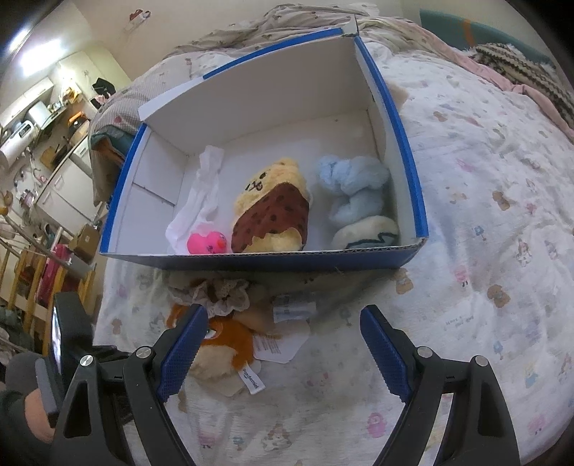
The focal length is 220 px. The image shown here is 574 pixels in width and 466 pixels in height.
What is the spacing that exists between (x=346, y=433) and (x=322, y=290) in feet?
0.47

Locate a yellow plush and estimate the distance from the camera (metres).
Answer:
(273, 208), 0.185 metres

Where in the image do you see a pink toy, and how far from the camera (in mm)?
(208, 244), 247 mm

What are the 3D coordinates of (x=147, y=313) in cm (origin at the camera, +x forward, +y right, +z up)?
(26.8, -20.3, -9.6)

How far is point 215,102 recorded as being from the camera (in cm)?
24.8

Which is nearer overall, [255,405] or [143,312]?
[255,405]

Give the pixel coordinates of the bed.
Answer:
(484, 222)

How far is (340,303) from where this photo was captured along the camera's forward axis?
201 millimetres

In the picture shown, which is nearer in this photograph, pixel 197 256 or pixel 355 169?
pixel 197 256

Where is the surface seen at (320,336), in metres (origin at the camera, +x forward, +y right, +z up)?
(0.192, 0.032, -0.081)

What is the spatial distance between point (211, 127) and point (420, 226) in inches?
12.99

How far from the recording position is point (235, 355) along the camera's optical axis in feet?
0.59

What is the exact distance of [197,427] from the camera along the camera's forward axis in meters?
0.17

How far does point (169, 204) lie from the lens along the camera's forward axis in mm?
332

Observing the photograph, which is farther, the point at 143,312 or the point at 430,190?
the point at 143,312

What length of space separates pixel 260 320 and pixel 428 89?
0.59 metres

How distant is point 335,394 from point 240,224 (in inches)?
7.24

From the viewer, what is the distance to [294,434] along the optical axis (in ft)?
0.49

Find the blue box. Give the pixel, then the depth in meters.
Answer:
[416,186], 0.099 meters

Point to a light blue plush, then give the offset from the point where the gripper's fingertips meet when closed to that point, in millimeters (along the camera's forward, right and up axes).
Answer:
(355, 186), offset (48, 59, 89)

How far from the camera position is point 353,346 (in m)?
0.18

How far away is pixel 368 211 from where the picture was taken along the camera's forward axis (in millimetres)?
181
